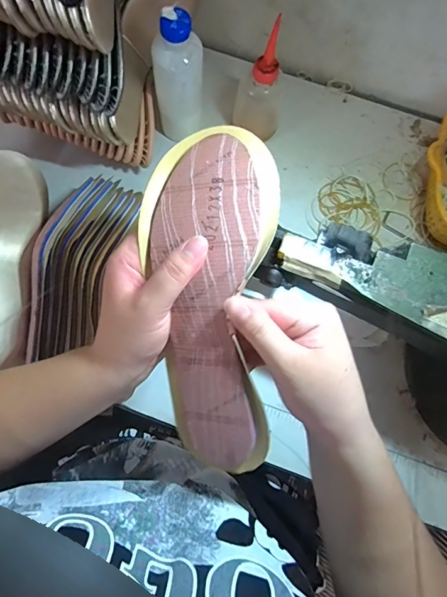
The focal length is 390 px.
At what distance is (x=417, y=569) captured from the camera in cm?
29.3

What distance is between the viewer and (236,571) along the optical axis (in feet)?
0.84

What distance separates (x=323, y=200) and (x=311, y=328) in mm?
320

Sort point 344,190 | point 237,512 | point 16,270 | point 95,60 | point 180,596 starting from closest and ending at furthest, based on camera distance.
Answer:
point 180,596 < point 237,512 < point 95,60 < point 16,270 < point 344,190

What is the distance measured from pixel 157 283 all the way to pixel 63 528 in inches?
6.59

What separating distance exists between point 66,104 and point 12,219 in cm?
15.8

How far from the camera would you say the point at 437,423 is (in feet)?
1.54

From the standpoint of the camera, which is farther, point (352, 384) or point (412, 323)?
point (412, 323)

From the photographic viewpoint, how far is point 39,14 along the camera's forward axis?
302mm

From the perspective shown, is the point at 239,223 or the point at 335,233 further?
the point at 335,233

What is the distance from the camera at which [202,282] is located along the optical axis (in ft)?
0.88

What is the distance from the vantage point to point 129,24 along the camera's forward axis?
17.49 inches

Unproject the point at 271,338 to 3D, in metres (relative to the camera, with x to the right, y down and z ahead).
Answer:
(0.031, 0.026, 0.256)

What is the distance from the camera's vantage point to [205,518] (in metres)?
0.31

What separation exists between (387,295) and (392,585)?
21.5 cm

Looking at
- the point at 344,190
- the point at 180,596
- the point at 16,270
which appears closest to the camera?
the point at 180,596

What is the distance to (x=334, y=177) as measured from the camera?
53.5 centimetres

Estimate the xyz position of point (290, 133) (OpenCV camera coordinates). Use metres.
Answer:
(0.095, -0.235, 0.548)

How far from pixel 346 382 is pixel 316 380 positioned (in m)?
0.02

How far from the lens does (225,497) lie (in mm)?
326

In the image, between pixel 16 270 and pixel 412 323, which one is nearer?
pixel 412 323

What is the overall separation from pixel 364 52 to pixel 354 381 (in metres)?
0.47

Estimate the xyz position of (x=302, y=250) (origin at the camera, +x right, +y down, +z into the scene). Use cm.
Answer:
(6.7, -4.1, 32.9)
